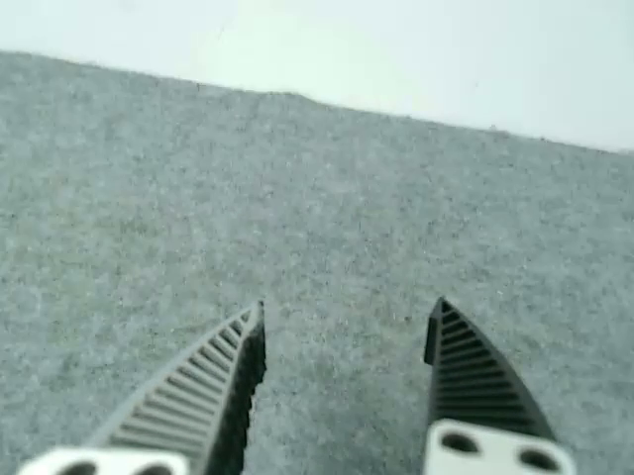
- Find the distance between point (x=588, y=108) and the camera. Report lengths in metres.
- 0.375 m.
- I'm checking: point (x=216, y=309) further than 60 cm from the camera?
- Nope.
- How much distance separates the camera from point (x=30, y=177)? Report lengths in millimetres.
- 308 mm.
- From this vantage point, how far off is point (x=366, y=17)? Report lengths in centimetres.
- 35.1 cm.
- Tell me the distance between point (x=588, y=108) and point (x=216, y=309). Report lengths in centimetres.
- 34.5 cm.
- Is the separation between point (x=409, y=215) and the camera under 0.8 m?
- Yep.
